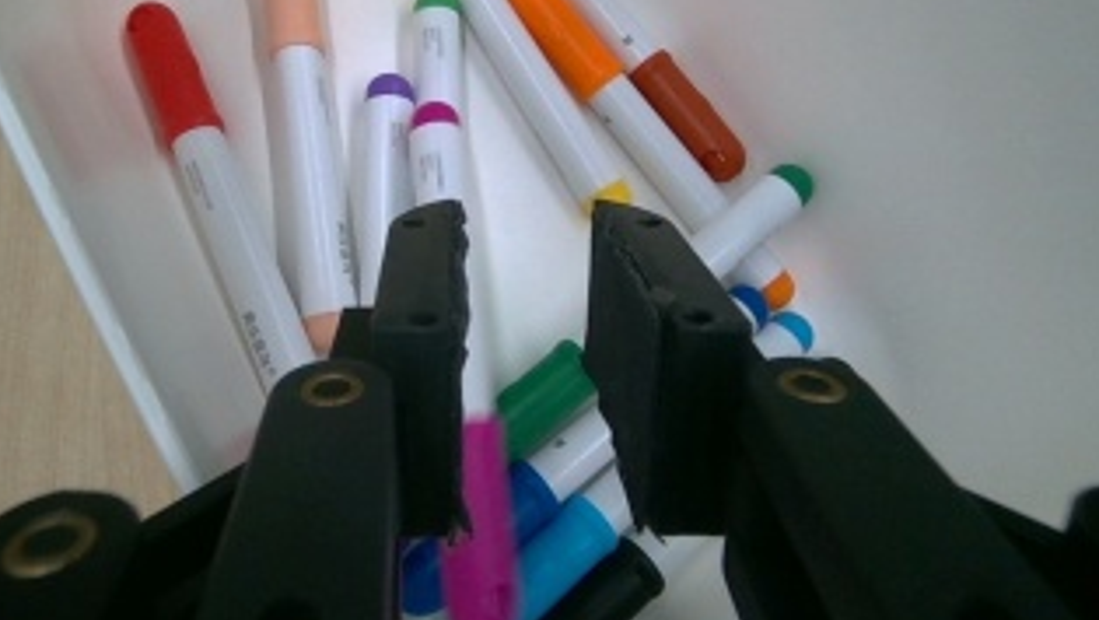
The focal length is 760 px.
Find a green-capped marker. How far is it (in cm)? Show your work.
Position in the image: (544, 397)
Edge pixels: (522, 375), (565, 425)
Size in pixels = √((565 - 522)² + (425 - 375)²) = 66 px
Real size ≈ 1.8 cm
Depth = focal length × real size / size in pixels = 760 × 1.8 / 66 = 20.7 cm
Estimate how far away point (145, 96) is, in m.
0.22
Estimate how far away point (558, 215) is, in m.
0.24
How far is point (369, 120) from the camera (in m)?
0.23
